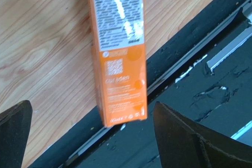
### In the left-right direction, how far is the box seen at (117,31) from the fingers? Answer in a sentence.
The sideways correction needed to align the end effector with the box seen at (117,31) is 1.7 cm right.

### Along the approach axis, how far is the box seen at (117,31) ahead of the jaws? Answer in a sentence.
Along the gripper's pointing direction, the box seen at (117,31) lies ahead of the fingertips by 5.3 cm.

